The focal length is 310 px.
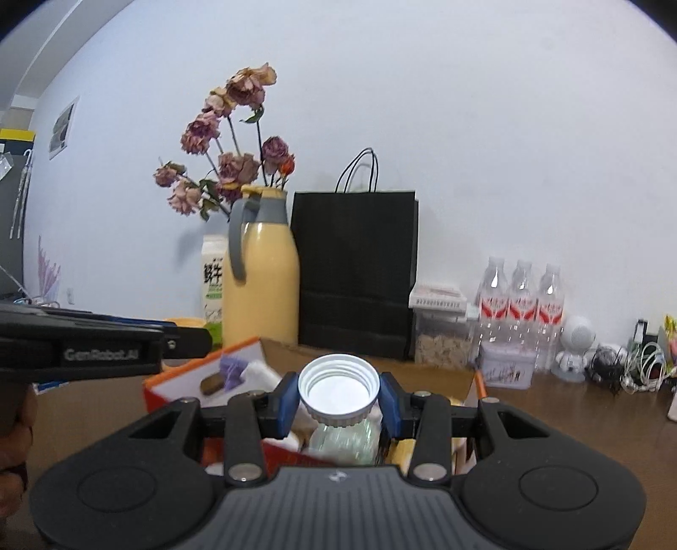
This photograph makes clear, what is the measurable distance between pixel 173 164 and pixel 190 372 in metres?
0.55

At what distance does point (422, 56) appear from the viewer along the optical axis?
1.809 feet

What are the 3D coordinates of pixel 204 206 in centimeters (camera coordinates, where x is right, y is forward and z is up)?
(-28.2, 59.4, 20.7)

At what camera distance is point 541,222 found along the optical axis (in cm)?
54.0

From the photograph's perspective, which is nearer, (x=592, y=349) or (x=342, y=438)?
(x=342, y=438)

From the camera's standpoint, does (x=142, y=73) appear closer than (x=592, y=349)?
No

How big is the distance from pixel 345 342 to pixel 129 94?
4.354ft

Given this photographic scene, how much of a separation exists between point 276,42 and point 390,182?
572mm

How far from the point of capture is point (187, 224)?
827 millimetres

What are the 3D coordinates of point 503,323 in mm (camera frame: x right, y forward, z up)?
(318, 550, -35)

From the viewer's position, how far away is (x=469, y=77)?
52.9cm

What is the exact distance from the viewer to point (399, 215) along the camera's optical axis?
52.5 centimetres

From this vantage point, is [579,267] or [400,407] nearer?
[400,407]

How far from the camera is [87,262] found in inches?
41.53

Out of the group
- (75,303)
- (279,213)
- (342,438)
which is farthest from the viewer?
(75,303)

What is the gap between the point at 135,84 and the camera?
2.791ft

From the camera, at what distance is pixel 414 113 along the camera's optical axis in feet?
1.93

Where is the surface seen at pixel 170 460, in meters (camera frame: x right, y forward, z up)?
(-0.036, 0.054, -0.033)

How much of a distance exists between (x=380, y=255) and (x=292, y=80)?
1.788 ft

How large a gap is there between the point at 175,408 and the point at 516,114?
75.9 cm

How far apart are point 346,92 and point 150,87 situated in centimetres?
83.0

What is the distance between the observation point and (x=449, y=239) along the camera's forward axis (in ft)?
2.01

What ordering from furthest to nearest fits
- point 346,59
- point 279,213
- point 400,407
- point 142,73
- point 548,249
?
point 142,73 → point 346,59 → point 548,249 → point 279,213 → point 400,407
